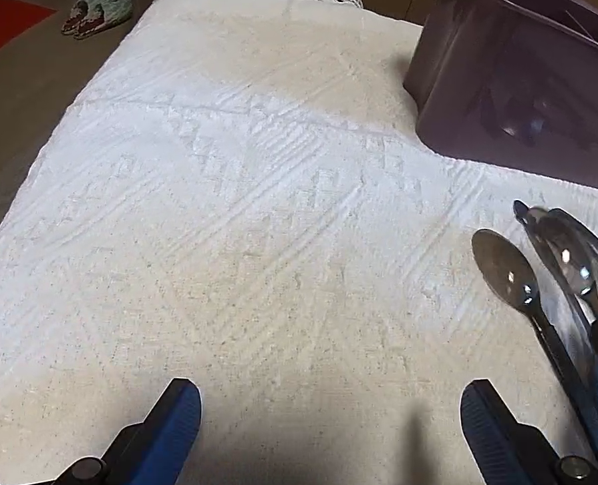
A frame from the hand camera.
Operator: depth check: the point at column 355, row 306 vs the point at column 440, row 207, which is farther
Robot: point at column 440, row 207
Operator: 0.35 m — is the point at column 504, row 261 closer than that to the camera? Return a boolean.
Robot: True
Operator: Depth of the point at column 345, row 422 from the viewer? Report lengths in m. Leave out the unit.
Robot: 0.145
